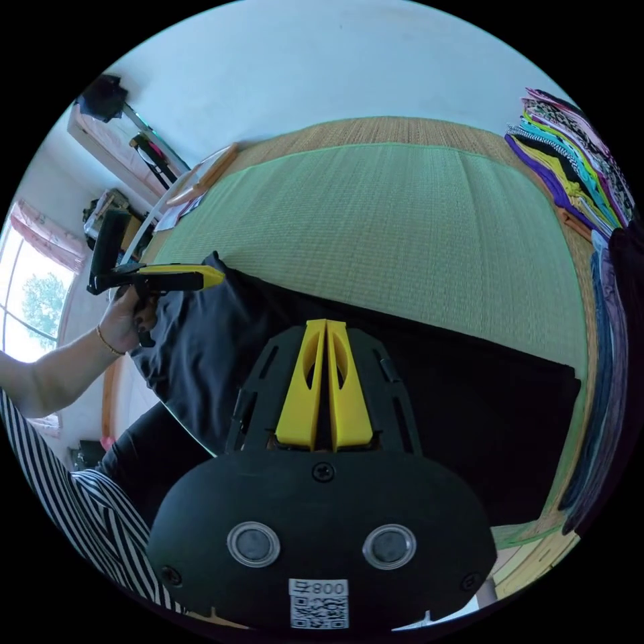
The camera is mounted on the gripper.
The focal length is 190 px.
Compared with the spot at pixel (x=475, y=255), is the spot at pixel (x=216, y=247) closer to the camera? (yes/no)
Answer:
No
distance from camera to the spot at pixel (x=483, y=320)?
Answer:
9.3 inches from the camera.
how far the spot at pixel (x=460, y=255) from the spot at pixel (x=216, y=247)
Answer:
I'd say 25.2 inches.
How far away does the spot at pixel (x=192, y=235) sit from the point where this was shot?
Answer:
About 24.0 inches.
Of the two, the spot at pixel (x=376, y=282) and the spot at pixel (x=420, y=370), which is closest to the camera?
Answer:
The spot at pixel (x=420, y=370), it seems.
